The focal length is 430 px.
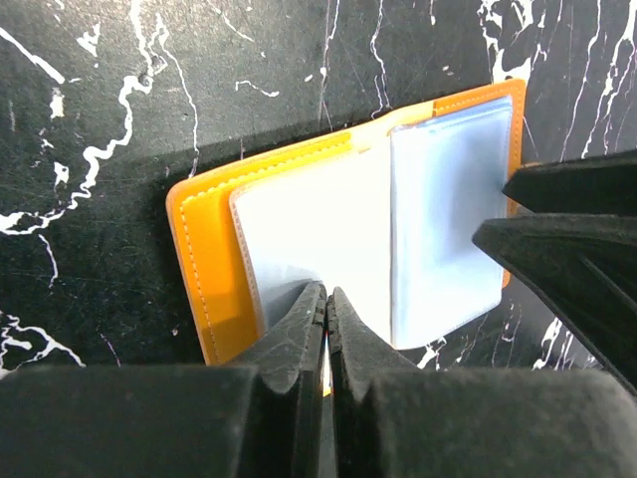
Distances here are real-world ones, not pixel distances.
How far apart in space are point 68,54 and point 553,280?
15.6cm

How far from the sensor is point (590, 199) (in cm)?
16.3

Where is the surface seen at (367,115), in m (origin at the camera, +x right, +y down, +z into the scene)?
(0.016, -0.041, 0.142)

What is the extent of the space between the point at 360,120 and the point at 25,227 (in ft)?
0.320

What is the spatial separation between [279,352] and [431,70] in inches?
4.52

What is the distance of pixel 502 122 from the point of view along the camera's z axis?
172mm

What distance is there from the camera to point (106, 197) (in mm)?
105

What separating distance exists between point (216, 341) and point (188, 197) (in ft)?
0.149

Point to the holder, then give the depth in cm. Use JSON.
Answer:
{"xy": [207, 259], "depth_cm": 12.1}

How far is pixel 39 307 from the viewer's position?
0.105 meters

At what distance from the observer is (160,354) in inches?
5.03

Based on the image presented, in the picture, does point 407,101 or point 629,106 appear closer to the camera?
point 407,101

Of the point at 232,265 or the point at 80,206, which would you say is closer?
the point at 80,206

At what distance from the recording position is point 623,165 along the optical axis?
0.149 metres

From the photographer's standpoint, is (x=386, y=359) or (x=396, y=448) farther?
(x=386, y=359)

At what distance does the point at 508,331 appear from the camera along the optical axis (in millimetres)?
260

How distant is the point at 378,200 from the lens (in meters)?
0.152

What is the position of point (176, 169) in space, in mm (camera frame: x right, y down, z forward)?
(-37, -18, 113)
